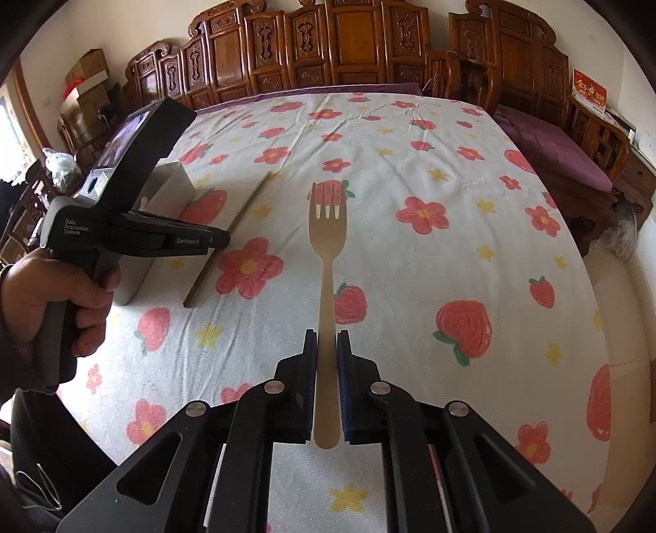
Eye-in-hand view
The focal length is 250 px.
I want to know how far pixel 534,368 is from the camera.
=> 14 centimeters
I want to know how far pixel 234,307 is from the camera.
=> 21 centimeters
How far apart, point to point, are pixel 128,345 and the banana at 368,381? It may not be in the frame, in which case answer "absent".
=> absent
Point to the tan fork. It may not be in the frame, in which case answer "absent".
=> 326,254
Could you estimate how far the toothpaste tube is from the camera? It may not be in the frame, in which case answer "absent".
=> absent
